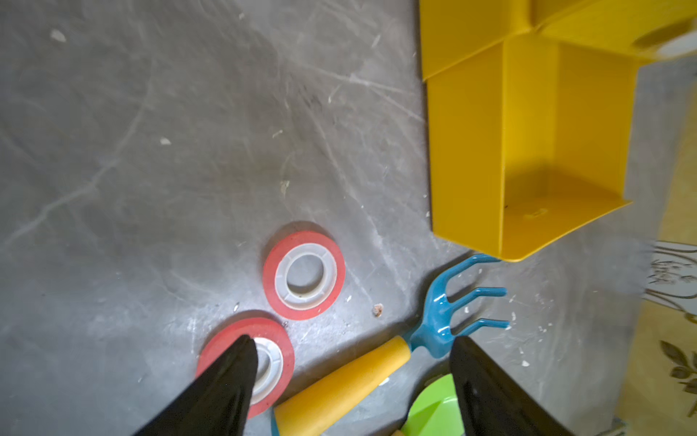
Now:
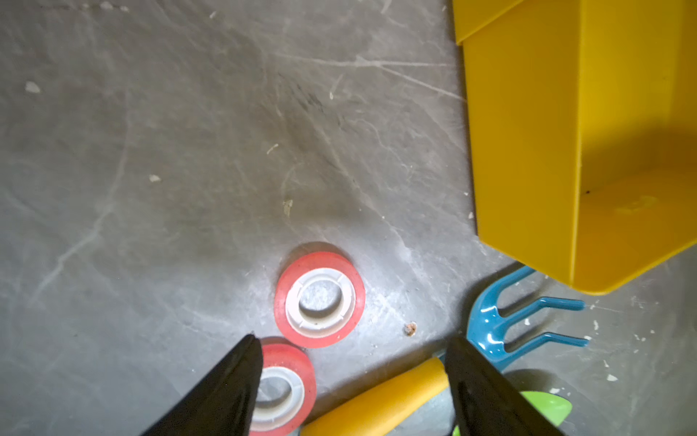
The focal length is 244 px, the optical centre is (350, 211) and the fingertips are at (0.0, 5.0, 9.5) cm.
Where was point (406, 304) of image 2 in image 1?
[376, 286]
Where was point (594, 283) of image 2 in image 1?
[513, 254]
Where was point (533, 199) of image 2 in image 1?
[474, 195]
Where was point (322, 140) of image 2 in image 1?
[319, 133]
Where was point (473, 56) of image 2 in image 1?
[434, 91]
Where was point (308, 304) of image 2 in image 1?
[294, 279]
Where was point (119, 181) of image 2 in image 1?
[128, 138]
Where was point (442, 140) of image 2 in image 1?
[409, 150]
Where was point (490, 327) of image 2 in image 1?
[440, 312]
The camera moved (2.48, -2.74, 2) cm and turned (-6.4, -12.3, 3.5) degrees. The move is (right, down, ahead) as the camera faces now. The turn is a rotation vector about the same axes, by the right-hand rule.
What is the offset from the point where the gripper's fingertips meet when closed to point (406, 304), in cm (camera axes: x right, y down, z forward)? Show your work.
In image 1: (376, 286)
Lens distortion: small
With the camera's turn undone = (376, 286) rotated by (6.4, 12.3, -3.5) degrees = (433, 256)
Shift in y = 256 - 304 = -48 px
Pixels from centre = 256 - 211 = 45 px
Depth = (focal length * move down - pixels from centre * move ahead) / shift = (244 * (-2.74) - 45 * 2) / (-48) = (-668.56 - 90) / (-48) = -758.56 / (-48) = 15.8 cm
Right of the camera ≈ 3.7 cm
Down from the camera ≈ 5.6 cm
From the fingertips = (right, down, depth) - fingertips = (3.7, 5.6, 15.8) - (0.0, 5.0, 9.5) = (3.7, 0.6, 6.3) cm
Between the fingers? no
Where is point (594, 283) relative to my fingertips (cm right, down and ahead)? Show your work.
In image 1: (513, 254)
Lens distortion: small
With the camera's turn undone = (513, 254) rotated by (6.4, 12.3, -3.5) degrees = (602, 218)
Shift in y = 218 - 283 = -65 px
Pixels from centre = 218 - 211 = 7 px
Depth = (focal length * move down - pixels from centre * move ahead) / shift = (244 * (-2.74) - 7 * 2) / (-65) = (-668.56 - 14) / (-65) = -682.56 / (-65) = 10.5 cm
Right of the camera ≈ 10.6 cm
Down from the camera ≈ 2.9 cm
From the fingertips = (right, down, depth) - fingertips = (10.6, 2.9, 10.5) - (0.0, 5.0, 9.5) = (10.6, -2.1, 1.0) cm
Between the fingers? no
